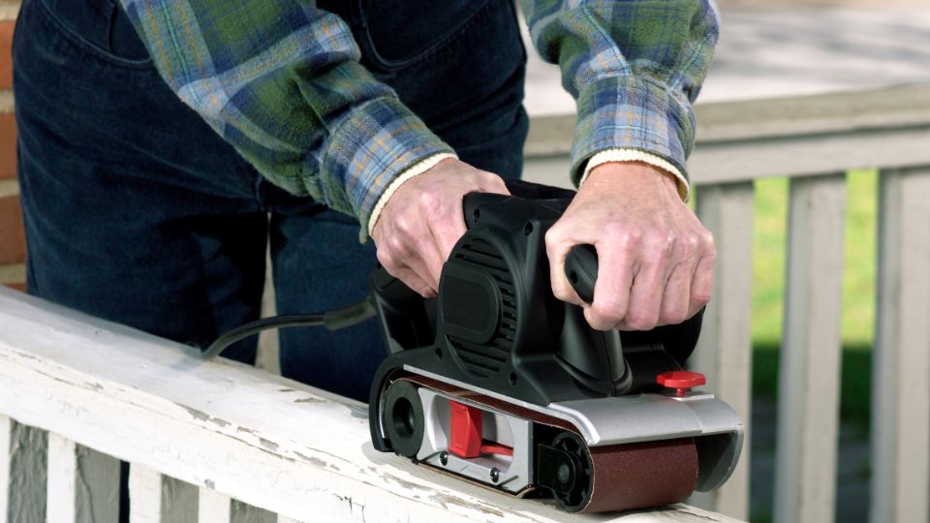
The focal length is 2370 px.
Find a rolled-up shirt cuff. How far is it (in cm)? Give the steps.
Position in the image: (637, 158)
Endpoints: (592, 156), (686, 178)
Apparent span = √((686 − 592)² + (178 − 156)²) = 97 px
Real span ≈ 7.4 cm
Depth = focal length × real span / apparent span = 2370 × 7.4 / 97 = 180.8 cm
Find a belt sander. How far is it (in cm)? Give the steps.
Position in the image: (541, 378)
Endpoints: (373, 277), (722, 482)
Apparent span = √((722 − 373)² + (482 − 277)²) = 405 px
Real span ≈ 29.9 cm
Depth = focal length × real span / apparent span = 2370 × 29.9 / 405 = 175.0 cm
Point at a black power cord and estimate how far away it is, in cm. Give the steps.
Position in the image: (293, 322)
Endpoints: (203, 350), (372, 308)
Apparent span = √((372 − 203)² + (350 − 308)²) = 174 px
Real span ≈ 15.0 cm
Depth = focal length × real span / apparent span = 2370 × 15.0 / 174 = 204.3 cm
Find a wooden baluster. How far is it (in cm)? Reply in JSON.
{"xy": [812, 362], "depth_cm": 337.1}
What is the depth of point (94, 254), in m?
2.37
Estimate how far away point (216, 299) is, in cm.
242.3
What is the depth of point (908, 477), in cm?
343.4
